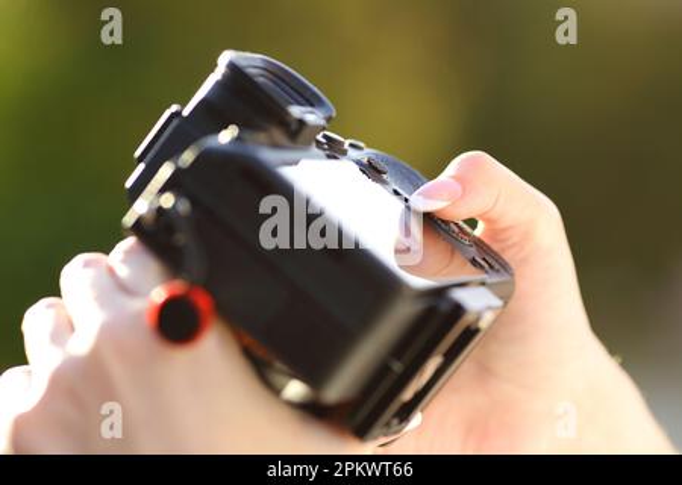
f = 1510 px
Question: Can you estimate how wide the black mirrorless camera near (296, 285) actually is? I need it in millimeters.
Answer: about 105 mm

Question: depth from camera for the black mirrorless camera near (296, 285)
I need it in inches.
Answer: about 15.9 in

